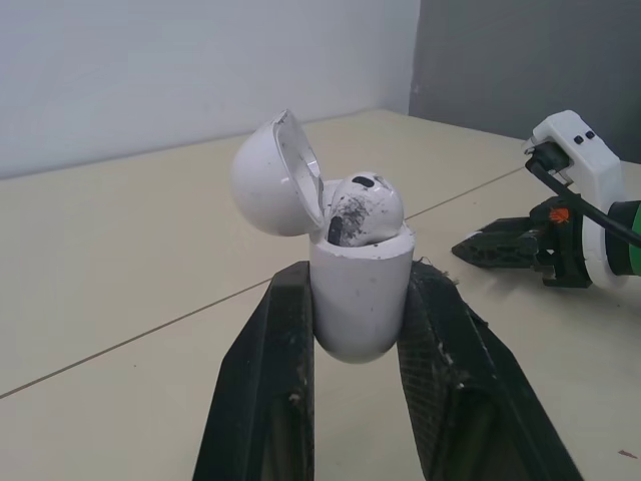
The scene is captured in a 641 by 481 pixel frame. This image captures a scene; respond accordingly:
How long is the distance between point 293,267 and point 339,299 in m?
0.016

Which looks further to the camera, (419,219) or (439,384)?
(419,219)

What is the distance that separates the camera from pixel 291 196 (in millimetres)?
68

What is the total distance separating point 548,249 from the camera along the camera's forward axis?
265mm

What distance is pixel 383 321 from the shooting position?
76 mm

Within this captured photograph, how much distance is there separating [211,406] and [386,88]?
0.915 m

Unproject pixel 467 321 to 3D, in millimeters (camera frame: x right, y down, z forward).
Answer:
(25, 14, 67)

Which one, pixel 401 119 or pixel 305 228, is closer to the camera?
pixel 305 228

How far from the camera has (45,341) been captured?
0.811 feet

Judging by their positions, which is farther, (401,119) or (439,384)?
(401,119)

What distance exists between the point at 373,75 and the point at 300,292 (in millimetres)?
861

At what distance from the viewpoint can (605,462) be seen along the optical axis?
0.181 m

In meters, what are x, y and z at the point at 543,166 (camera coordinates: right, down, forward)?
(0.139, -0.046, 0.244)

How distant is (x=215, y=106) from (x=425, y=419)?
2.180 ft

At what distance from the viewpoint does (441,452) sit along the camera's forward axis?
0.065 m

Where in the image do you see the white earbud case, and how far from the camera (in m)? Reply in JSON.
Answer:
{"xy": [361, 297], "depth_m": 0.073}

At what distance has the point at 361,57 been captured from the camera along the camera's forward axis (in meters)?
0.807

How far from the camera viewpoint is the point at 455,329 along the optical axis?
0.065 meters
